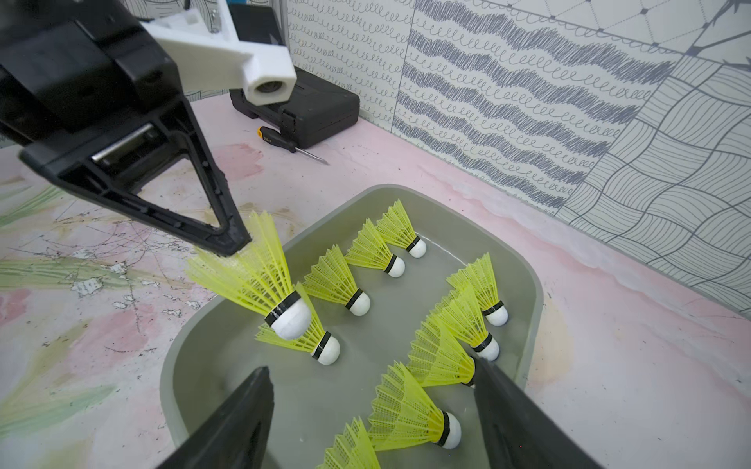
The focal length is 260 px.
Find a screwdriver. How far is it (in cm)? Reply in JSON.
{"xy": [267, 134], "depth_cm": 51.7}
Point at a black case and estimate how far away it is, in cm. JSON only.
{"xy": [319, 111], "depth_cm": 52.2}
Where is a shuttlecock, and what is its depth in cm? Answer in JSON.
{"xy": [329, 280], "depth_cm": 29.4}
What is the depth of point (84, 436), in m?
0.21
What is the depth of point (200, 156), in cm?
14.5
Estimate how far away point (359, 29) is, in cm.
60.1
